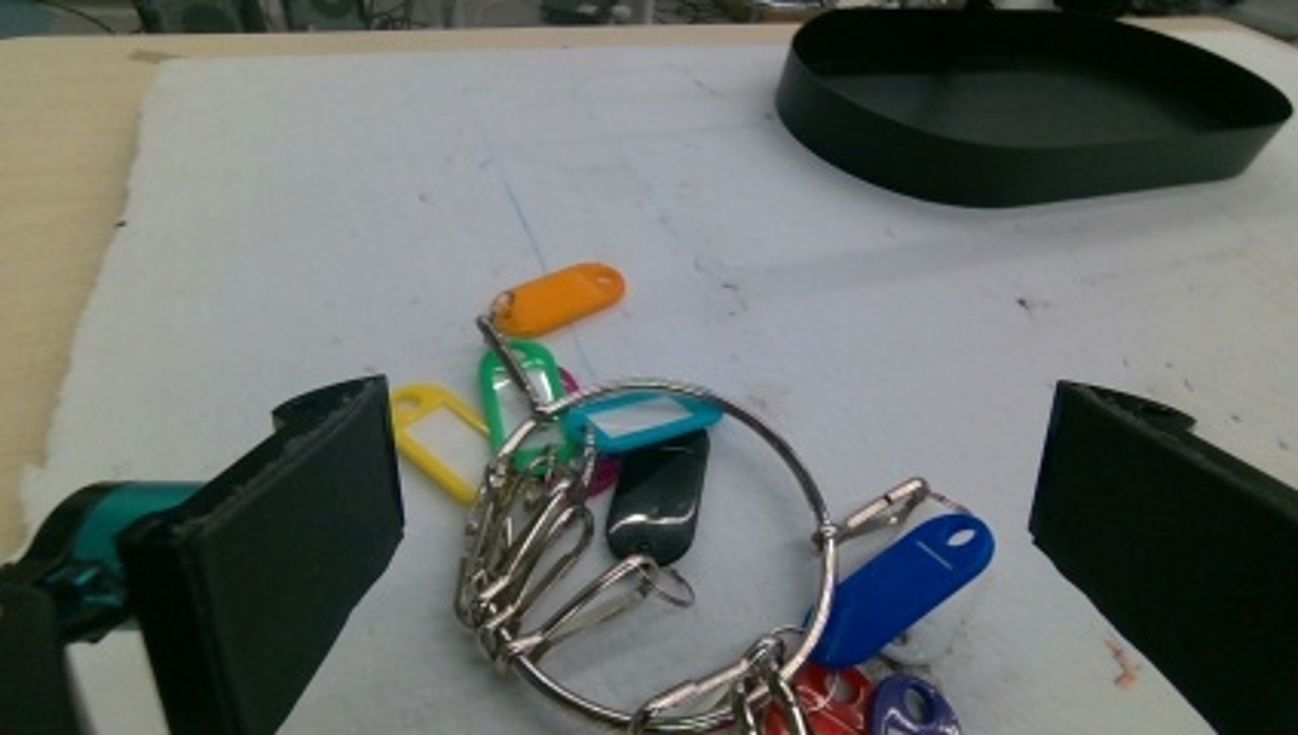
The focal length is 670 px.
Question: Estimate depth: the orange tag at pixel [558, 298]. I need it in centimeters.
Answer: 21.3 cm

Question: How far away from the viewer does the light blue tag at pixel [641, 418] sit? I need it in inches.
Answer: 7.0 in

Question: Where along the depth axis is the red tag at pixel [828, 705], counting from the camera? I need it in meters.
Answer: 0.137 m

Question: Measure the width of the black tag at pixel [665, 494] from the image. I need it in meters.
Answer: 0.021 m

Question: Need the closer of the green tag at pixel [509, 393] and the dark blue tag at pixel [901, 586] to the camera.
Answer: The dark blue tag

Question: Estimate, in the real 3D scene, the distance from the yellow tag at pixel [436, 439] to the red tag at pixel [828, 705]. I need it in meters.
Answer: 0.112 m

